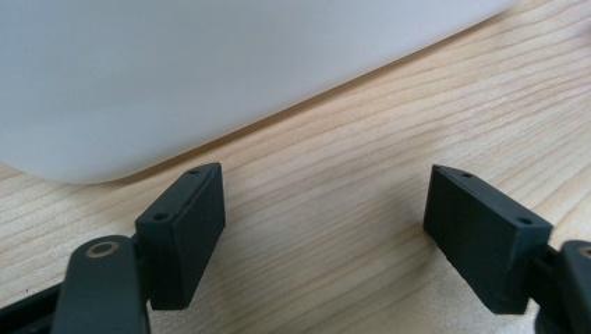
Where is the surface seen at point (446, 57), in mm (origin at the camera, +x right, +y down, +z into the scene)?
(73, -52, 144)

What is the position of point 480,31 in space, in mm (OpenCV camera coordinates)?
(95, -69, 153)

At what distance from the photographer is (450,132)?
12.2cm

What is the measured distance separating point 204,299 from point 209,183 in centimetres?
3.8

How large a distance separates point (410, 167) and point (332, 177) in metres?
0.030

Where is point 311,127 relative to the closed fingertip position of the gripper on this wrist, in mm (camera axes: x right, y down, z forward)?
(-4, -23, 10)

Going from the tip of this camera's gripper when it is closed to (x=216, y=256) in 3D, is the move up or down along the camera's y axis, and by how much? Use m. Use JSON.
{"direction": "down", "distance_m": 0.022}

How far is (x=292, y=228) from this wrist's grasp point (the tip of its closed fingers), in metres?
0.021

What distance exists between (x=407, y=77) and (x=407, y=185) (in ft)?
0.183

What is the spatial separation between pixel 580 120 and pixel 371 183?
9.6 cm

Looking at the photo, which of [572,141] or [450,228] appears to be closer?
[450,228]

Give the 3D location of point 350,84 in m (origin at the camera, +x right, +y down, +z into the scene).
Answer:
(0.025, -0.037, 0.135)

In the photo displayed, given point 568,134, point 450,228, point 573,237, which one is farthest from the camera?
point 568,134

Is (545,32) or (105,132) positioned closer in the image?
(105,132)

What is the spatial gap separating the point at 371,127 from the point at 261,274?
2.80 inches

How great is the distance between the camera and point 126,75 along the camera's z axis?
8.4 cm

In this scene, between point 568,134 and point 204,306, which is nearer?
point 204,306

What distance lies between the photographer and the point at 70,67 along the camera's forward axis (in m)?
0.077

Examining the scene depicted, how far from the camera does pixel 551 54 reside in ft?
0.474

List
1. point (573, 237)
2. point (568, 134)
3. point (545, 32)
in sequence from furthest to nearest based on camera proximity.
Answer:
point (545, 32) > point (568, 134) > point (573, 237)

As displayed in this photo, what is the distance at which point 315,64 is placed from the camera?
10.9cm

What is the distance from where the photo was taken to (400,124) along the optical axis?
0.124m

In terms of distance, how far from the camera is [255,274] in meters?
0.094

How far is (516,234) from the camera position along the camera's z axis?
6.0cm

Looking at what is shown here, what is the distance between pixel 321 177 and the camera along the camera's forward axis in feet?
0.366

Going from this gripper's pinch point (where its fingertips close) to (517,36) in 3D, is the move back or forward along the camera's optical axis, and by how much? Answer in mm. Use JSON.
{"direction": "forward", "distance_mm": 39}

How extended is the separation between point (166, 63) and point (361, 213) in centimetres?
7.8
